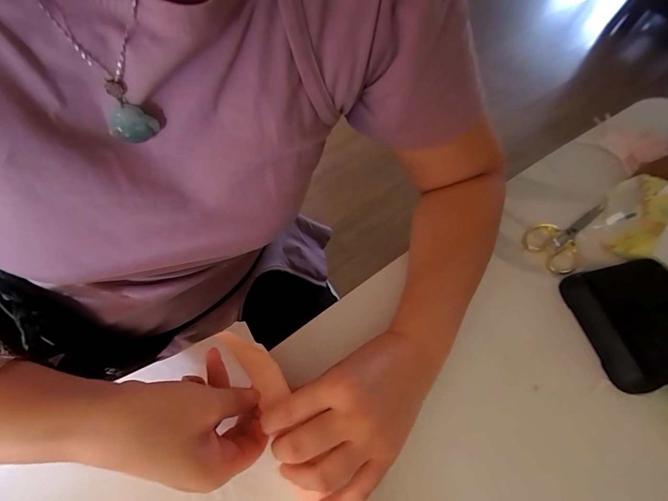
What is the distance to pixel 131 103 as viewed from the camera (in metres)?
0.20

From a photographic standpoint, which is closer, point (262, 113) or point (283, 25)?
point (283, 25)

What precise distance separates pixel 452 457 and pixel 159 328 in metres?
0.34

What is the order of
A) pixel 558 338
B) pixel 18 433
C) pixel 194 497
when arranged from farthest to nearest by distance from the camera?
pixel 558 338 → pixel 194 497 → pixel 18 433

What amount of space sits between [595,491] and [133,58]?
0.48 metres

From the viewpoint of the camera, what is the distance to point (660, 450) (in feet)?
0.99

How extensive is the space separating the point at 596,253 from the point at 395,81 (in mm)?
342

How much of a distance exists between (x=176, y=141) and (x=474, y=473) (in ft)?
1.32

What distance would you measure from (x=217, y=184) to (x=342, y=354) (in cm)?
18.8

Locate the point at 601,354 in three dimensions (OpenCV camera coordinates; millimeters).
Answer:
(264, 103, 340)

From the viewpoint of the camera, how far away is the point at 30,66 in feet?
0.55

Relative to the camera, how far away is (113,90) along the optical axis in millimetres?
188

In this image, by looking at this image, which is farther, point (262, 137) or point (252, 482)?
point (252, 482)

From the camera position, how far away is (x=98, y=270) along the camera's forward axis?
0.786 ft

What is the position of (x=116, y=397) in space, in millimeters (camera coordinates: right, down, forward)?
(-134, 90, 212)

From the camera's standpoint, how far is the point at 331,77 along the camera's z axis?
24.0 cm

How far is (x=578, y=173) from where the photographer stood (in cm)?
47.2

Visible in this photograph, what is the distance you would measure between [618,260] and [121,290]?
53.5 cm

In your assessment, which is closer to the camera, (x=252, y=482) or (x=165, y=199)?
(x=165, y=199)

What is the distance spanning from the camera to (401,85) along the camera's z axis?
0.842ft

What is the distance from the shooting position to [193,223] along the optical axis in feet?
0.84

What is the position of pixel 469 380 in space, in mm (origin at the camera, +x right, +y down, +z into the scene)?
(149, 143, 379)

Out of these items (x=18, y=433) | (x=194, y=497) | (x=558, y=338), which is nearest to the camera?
(x=18, y=433)
